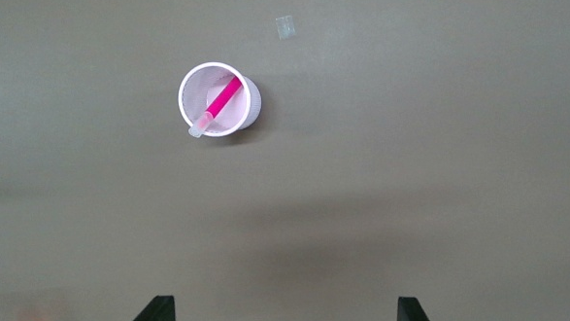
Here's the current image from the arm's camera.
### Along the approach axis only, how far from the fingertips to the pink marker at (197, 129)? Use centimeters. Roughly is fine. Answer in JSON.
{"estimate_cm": 29}

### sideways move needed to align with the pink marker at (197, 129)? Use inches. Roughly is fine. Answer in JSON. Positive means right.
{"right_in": -5}

